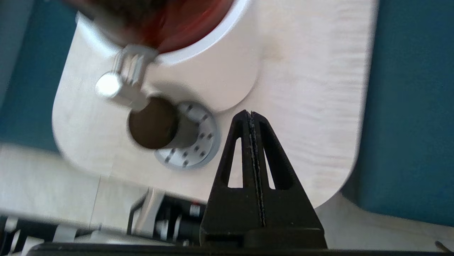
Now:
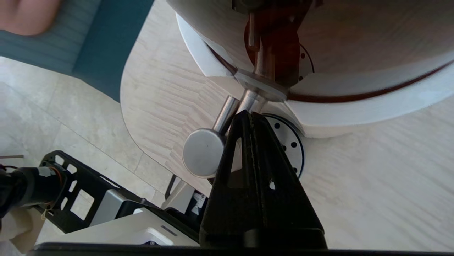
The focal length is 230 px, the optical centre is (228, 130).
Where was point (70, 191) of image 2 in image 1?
[13, 245]
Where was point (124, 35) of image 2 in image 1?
[48, 90]
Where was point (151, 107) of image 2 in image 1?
[87, 130]
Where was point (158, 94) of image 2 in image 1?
[91, 117]
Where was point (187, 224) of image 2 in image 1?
[148, 235]
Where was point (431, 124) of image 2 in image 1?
[289, 79]
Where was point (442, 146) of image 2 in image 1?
[299, 91]
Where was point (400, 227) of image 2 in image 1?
[293, 152]
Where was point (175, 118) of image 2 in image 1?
[110, 132]
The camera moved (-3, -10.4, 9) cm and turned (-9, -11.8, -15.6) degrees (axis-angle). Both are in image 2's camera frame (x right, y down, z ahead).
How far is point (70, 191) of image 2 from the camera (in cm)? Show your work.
Match in image 1: (13, 245)
Lens distortion: small
Without the rotation = (13, 245) rotated by (9, 11.8, 15.6) degrees = (81, 146)
Shift in y = 146 − 191 = -45 px
Pixels from centre = 146 − 130 = 16 px
Depth = (focal length × move down − pixels from centre × move ahead) / shift = (230 × (-10.4) − 16 × 9) / (-45) = (-2392 − 144) / (-45) = -2536 / (-45) = 56.4 cm
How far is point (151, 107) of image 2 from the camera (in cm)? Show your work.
Match in image 1: (87, 130)
Lens distortion: small
Without the rotation = (87, 130) rotated by (9, 11.8, 15.6) degrees = (152, 66)
Shift in y = 66 − 107 = -41 px
Pixels from centre = 66 − 130 = -64 px
Depth = (focal length × move down − pixels from centre × move ahead) / shift = (230 × (-10.4) − (-64) × 9) / (-41) = (-2392 − (-576)) / (-41) = -1816 / (-41) = 44.3 cm
